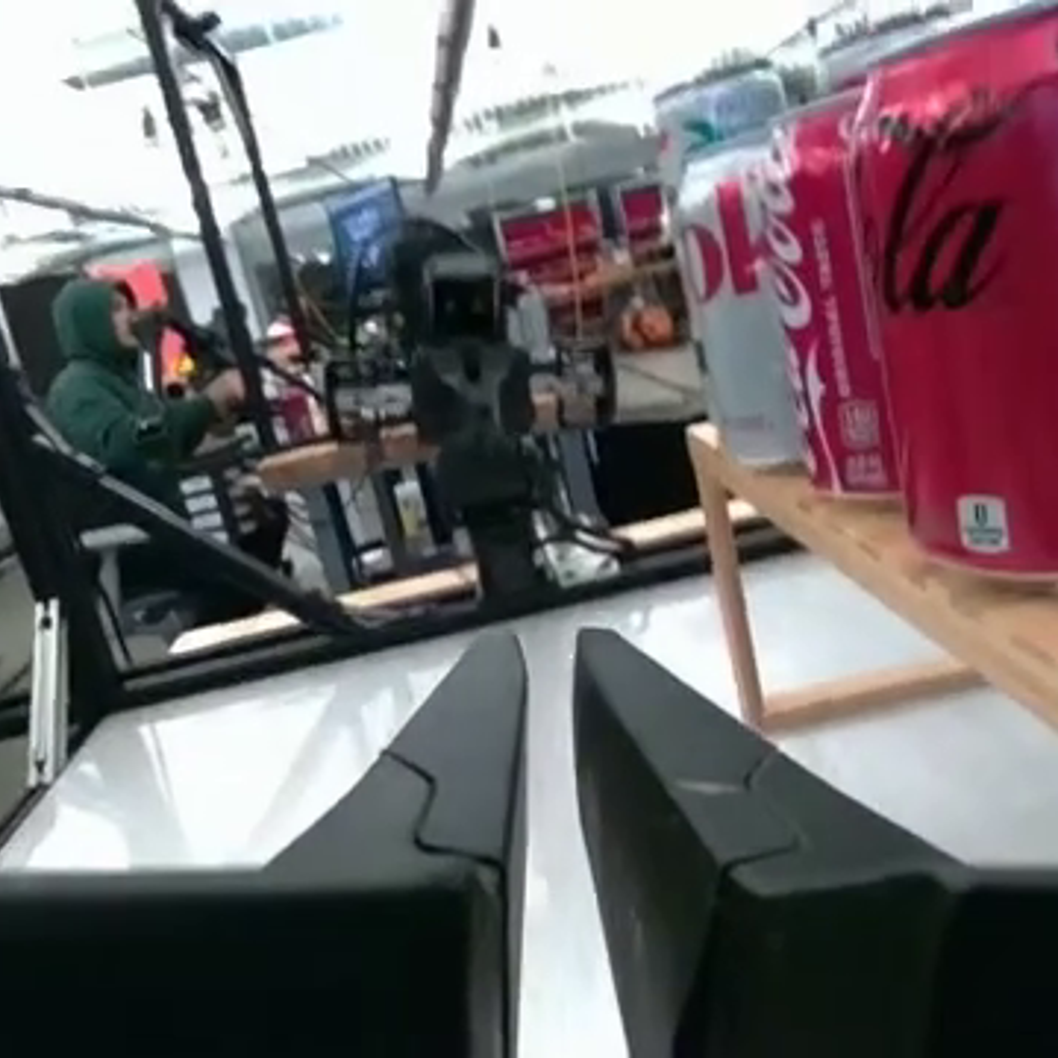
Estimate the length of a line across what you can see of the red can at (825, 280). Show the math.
True size ~ 11.7 cm
Opposite edges: (808, 105), (847, 494)
Apparent size = sqrt((847 - 808)**2 + (494 - 105)**2) = 391 px
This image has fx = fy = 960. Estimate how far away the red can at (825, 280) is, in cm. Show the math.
Distance = focal length * true size / apparent size = 960 * 11.7 / 391 = 28.7 cm
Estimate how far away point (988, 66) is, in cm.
18.5
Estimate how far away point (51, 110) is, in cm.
428.9
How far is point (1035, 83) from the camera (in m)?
0.18
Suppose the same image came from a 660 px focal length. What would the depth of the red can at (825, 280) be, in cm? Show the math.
Distance = focal length * true size / apparent size = 660 * 11.7 / 391 = 19.7 cm
